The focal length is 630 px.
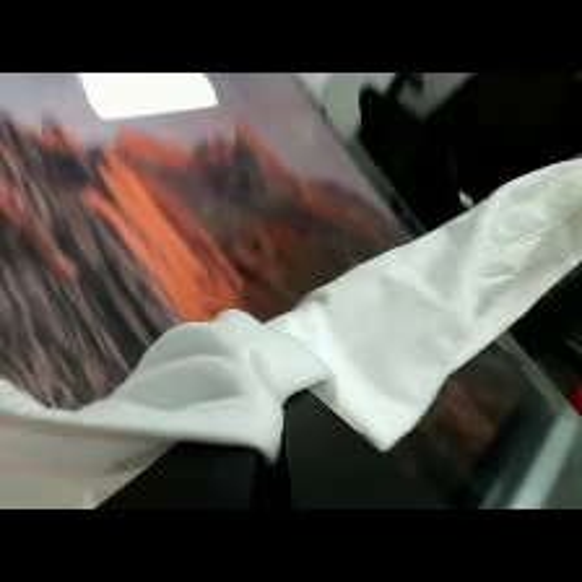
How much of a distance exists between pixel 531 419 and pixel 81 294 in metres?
0.760

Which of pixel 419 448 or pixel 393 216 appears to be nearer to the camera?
pixel 419 448

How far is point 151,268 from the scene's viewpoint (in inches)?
31.08

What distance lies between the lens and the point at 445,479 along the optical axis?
2.825 ft

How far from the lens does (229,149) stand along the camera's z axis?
40.84 inches

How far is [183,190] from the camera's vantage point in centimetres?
91.5

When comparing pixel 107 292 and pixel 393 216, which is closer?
pixel 107 292

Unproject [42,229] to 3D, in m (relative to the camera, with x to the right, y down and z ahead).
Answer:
(-0.268, -0.083, 0.732)

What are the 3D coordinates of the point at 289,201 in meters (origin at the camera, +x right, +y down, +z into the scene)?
(0.031, -0.167, 1.045)

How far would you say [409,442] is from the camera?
86.2 cm

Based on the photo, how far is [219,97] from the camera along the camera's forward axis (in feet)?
3.673

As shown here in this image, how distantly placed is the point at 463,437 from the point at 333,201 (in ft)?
1.517

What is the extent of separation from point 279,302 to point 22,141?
0.397 m

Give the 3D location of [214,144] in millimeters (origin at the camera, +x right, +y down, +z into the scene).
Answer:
(-93, -256, 1017)

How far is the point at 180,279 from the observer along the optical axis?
81.0cm

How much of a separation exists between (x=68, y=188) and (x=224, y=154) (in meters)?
0.306

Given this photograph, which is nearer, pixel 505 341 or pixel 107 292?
pixel 107 292

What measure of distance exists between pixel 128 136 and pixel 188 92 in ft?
0.649

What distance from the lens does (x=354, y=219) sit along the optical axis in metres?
1.122

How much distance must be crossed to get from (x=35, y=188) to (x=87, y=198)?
6.4cm

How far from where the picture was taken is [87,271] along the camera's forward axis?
73.2 centimetres
